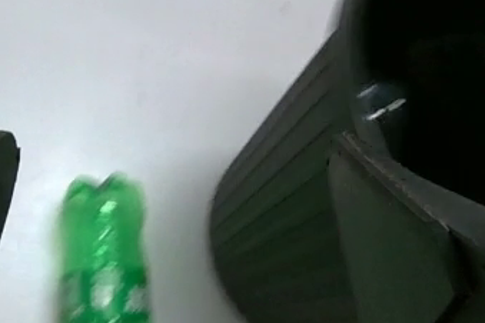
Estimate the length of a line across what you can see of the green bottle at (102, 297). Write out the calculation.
Physical size ~ 5.7 cm
Edges: (60, 297), (148, 297)
Apparent size = 148 - 60 = 88 px
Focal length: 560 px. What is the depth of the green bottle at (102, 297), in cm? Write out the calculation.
Distance = focal length * physical size / apparent size = 560 * 5.7 / 88 = 36.3 cm
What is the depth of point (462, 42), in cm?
37.5
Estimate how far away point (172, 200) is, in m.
0.461
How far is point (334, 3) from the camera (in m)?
0.611
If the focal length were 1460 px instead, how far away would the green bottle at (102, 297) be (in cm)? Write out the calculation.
Distance = focal length * physical size / apparent size = 1460 * 5.7 / 88 = 94.6 cm
